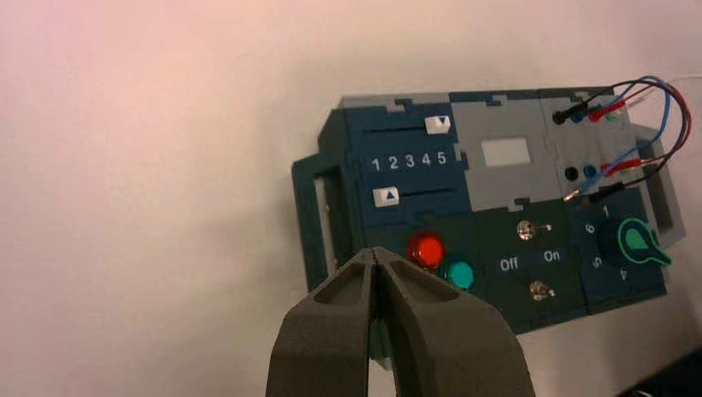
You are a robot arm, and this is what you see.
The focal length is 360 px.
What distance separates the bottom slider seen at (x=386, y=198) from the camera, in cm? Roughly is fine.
28cm

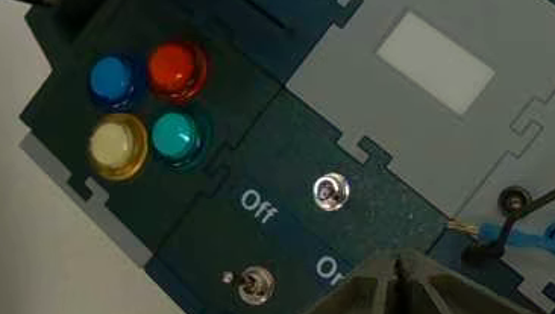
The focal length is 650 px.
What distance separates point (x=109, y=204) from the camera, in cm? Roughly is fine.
32cm

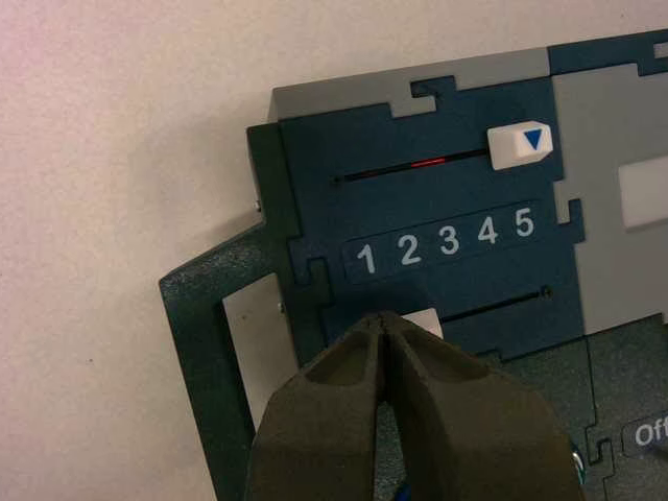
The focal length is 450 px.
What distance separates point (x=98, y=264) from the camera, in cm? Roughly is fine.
22cm

